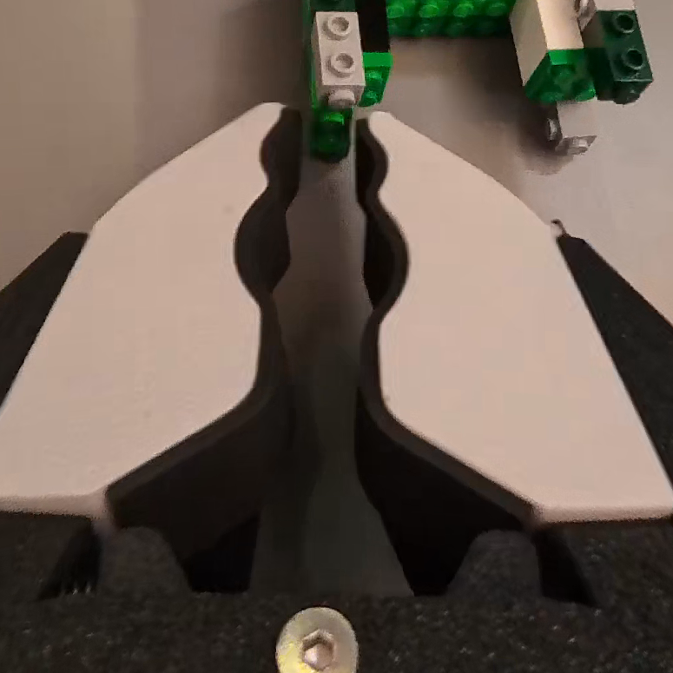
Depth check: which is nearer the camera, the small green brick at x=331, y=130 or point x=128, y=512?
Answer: point x=128, y=512
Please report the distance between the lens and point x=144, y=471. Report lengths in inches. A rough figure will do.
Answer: 3
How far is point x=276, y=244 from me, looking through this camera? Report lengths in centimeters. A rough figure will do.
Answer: 11
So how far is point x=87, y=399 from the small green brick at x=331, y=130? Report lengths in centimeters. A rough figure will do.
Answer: 8
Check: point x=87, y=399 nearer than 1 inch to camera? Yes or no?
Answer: no
